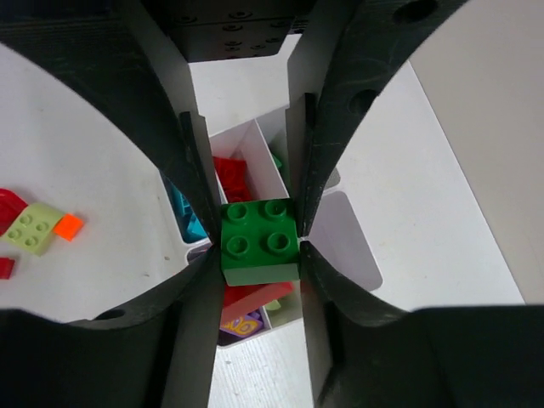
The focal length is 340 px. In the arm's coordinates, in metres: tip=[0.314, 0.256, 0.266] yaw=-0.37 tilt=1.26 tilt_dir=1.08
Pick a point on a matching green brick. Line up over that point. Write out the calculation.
Matching green brick: pixel (258, 243)
Going straight down, the gripper lands at: (262, 249)
Offset right in the picture ≈ -0.005 m
Offset up in the picture ≈ 0.000 m
Picture right, in the arm's axes = (cos(yaw), sin(yaw)) = (cos(-0.37), sin(-0.37)) = (0.932, -0.362)
Picture up, in the arm's axes = (-sin(yaw), cos(yaw)) = (0.362, 0.932)
Move = offset right × picture right + offset up × picture up = -0.005 × (0.932, -0.362) + 0.000 × (0.362, 0.932) = (-0.005, 0.002) m
Goal = tip + move = (0.314, 0.256) + (-0.005, 0.002) = (0.309, 0.258) m
Length of the move = √((-0.005)² + 0.002²) = 0.005 m
Already lined up (within 0.02 m)? 0.005 < 0.02, so yes
